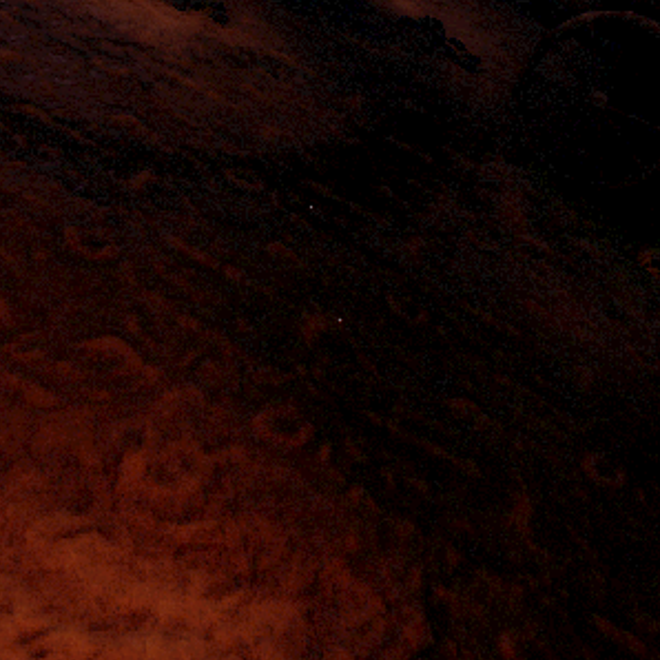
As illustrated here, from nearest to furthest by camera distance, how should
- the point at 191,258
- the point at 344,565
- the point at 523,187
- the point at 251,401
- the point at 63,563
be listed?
the point at 63,563 < the point at 344,565 < the point at 251,401 < the point at 191,258 < the point at 523,187

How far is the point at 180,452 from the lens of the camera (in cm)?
221

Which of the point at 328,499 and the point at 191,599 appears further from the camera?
the point at 328,499

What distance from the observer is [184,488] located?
2128 mm

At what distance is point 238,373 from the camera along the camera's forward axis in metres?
2.52

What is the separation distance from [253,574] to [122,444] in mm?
522

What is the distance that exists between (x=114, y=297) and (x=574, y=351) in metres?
2.24

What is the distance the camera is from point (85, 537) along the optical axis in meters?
1.89

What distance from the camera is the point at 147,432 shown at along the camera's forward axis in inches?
86.2

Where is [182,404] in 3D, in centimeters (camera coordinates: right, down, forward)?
(-49, 23, 232)

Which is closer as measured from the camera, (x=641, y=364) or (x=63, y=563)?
(x=63, y=563)

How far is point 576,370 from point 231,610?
213 centimetres

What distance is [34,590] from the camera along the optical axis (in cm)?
177

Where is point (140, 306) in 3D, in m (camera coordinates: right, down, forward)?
(-0.69, -0.09, 2.52)

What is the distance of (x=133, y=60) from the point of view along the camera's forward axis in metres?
3.62

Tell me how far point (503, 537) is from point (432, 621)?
483 mm

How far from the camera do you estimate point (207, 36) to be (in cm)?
422

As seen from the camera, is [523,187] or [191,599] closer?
[191,599]

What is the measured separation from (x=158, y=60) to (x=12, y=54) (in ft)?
2.80

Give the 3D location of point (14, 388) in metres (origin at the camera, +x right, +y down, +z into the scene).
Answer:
(-0.94, 0.16, 2.06)

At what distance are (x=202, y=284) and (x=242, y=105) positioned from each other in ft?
5.02

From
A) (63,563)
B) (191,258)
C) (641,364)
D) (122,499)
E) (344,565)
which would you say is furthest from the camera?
(641,364)

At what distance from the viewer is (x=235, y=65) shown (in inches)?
162
